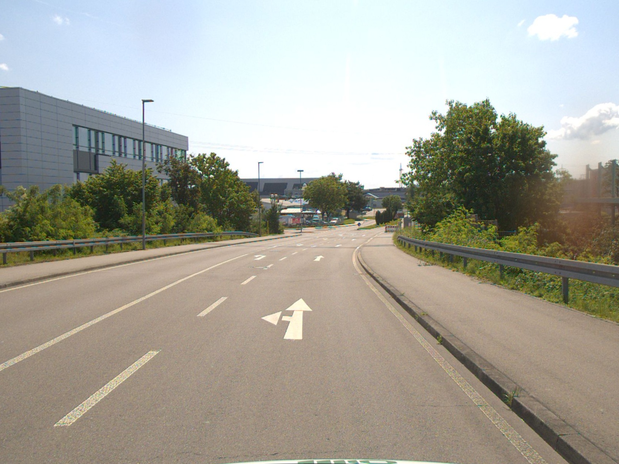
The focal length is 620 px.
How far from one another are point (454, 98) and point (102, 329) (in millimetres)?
35902

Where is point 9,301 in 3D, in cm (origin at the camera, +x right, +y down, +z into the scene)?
(-583, 130, 1220)

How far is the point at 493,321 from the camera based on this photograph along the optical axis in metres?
9.06

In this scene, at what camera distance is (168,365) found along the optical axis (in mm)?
6808

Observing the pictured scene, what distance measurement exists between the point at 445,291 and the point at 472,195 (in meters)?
20.9

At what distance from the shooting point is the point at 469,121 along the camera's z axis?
36.7 m

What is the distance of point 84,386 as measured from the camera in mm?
5946

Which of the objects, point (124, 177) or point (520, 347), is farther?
point (124, 177)

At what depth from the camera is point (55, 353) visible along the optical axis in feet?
24.1

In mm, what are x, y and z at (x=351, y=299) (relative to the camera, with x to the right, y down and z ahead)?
(881, 1339, 12996)

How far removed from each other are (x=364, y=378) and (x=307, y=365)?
744 millimetres

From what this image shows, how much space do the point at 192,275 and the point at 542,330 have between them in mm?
12383

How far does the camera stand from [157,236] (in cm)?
3895

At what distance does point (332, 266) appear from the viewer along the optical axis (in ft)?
76.9

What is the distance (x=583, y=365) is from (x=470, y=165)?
28.8m

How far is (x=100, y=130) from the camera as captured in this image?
65.9 metres

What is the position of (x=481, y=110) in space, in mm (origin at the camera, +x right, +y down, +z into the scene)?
(10089, -6811, 36604)

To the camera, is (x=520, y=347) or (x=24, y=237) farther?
(x=24, y=237)

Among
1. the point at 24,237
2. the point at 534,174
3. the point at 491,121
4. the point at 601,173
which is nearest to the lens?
the point at 24,237

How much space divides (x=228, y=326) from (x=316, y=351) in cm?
243

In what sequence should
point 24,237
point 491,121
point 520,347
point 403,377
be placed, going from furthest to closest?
point 491,121 > point 24,237 > point 520,347 > point 403,377

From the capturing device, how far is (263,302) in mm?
12485

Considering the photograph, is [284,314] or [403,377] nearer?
[403,377]
